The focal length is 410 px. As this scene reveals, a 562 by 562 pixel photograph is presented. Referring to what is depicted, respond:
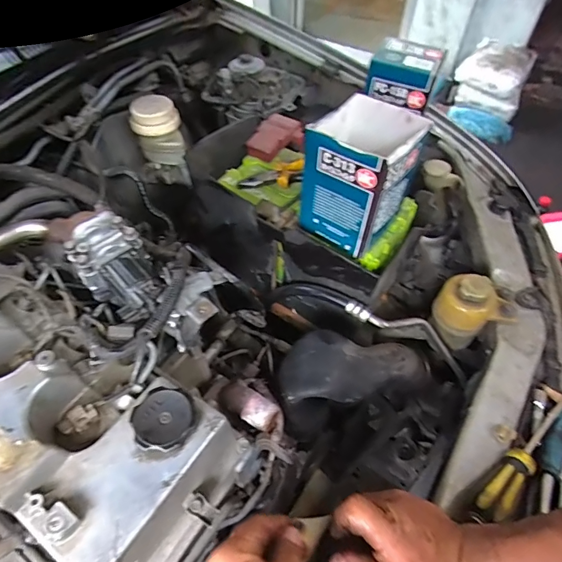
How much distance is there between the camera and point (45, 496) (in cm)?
37.9

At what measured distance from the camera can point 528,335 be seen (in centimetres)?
56.5

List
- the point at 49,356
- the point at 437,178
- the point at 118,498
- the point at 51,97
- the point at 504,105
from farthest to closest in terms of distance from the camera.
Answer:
the point at 504,105 > the point at 437,178 > the point at 51,97 > the point at 49,356 > the point at 118,498

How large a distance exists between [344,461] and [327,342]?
0.585m

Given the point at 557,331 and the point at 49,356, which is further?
the point at 557,331

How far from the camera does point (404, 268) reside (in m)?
0.870

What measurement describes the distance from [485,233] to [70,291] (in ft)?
2.148

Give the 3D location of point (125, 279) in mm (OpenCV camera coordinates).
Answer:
(-196, -2, 517)

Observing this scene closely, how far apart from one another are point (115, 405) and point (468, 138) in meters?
0.696

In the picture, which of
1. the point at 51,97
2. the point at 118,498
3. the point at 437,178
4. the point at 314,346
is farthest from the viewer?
the point at 437,178

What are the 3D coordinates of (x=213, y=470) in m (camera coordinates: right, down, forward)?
(-0.076, 0.215, 0.463)

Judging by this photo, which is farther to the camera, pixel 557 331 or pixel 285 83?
pixel 285 83

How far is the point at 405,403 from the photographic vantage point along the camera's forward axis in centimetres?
86.0

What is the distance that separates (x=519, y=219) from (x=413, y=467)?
51.0 cm

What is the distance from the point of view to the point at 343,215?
0.532 metres

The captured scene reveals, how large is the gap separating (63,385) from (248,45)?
759 mm

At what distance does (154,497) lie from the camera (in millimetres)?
386

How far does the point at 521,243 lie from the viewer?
0.679 meters

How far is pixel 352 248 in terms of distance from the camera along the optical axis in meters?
0.559

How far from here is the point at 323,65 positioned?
74.5 cm

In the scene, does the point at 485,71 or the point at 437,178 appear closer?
the point at 437,178

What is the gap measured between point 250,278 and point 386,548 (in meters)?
0.483

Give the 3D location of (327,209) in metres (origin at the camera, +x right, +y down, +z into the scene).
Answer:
(0.062, -0.095, 0.544)
